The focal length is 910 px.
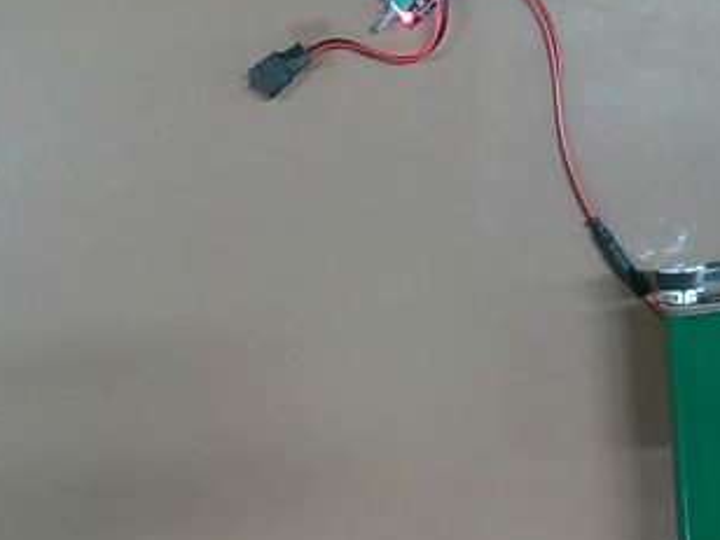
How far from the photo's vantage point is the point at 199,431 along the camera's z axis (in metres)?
0.595

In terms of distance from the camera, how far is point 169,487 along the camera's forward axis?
600 mm

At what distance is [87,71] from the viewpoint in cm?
57.2

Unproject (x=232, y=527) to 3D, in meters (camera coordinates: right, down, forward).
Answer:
(-0.086, 0.173, 0.602)

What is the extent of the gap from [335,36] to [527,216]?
163 mm

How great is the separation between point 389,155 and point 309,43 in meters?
0.084

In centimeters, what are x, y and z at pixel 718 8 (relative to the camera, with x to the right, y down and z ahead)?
(21.9, -15.9, 55.7)

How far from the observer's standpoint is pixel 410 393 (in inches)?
23.18

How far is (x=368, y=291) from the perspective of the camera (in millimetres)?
582

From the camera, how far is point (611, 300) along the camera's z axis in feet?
1.896

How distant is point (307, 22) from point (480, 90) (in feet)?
0.375

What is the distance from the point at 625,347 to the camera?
581 millimetres

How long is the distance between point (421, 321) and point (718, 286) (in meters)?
0.180

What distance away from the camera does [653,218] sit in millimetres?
572

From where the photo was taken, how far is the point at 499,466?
0.592 meters

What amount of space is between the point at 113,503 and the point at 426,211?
286mm

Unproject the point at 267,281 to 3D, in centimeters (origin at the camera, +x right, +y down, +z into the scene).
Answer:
(-5.9, 0.8, 58.3)

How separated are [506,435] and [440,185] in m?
0.169
